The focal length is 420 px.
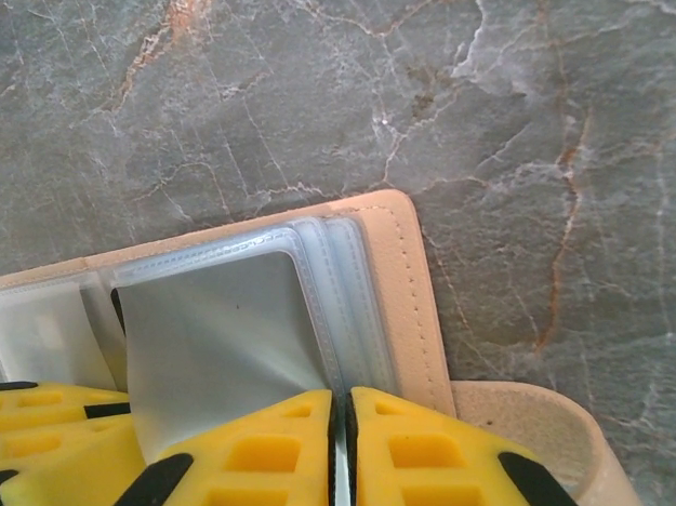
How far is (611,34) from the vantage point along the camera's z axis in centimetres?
6.3

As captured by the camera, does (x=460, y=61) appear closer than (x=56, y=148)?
Yes

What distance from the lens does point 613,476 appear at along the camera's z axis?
0.077 m

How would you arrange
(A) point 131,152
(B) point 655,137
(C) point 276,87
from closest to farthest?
(B) point 655,137 < (C) point 276,87 < (A) point 131,152

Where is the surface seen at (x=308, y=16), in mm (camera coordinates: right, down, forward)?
(-6, -46, 82)

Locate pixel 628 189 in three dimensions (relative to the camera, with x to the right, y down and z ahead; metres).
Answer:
(0.047, -0.010, 0.067)

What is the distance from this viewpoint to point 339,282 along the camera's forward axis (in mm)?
89

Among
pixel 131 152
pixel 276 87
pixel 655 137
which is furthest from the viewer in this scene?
pixel 131 152

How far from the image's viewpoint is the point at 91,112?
0.113m

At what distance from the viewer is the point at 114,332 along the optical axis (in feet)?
0.390

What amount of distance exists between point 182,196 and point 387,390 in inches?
2.68

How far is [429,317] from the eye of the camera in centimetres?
8.4

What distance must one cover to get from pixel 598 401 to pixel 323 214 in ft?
0.208

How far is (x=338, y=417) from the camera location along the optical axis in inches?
3.72

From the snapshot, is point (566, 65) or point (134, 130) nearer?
point (566, 65)

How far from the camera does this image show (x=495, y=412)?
0.085 m

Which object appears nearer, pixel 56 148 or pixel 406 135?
pixel 406 135

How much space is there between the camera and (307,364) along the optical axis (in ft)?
0.312

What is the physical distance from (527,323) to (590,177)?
0.093 feet

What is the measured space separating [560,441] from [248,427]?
5.9cm

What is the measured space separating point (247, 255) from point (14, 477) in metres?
0.058

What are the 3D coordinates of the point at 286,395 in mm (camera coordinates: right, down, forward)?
(-12, 33, 99)

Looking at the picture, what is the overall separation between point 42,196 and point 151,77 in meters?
0.060
